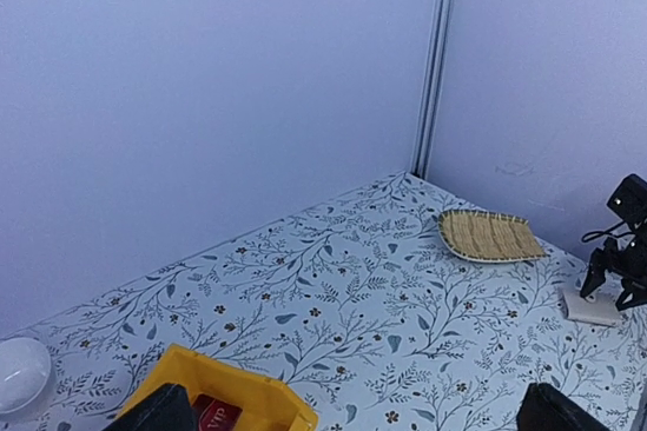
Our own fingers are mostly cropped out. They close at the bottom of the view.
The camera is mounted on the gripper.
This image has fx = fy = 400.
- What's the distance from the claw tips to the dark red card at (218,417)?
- I'd put it at 38.0 cm.
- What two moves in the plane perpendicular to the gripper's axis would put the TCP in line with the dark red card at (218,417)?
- The gripper should go 15.3 cm to the left and 29.1 cm down.
